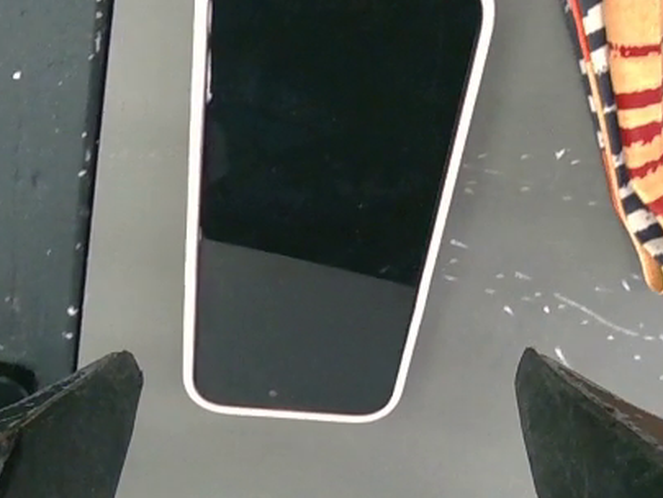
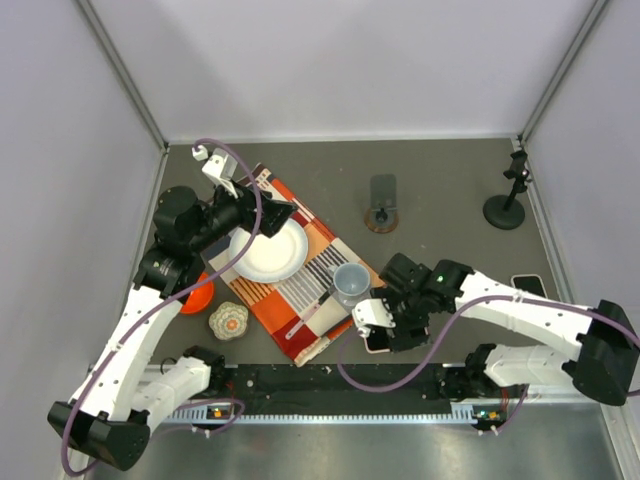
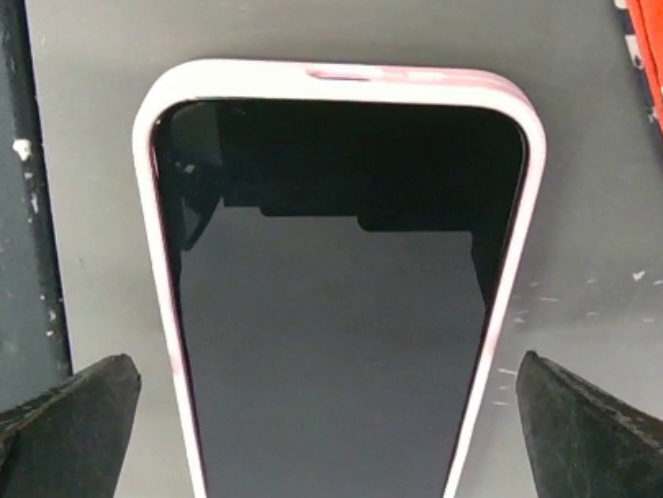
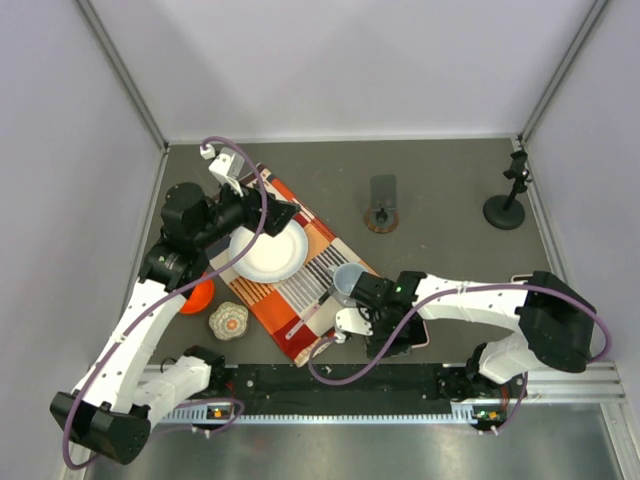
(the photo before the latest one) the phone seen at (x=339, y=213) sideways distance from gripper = Right: 0.3 centimeters
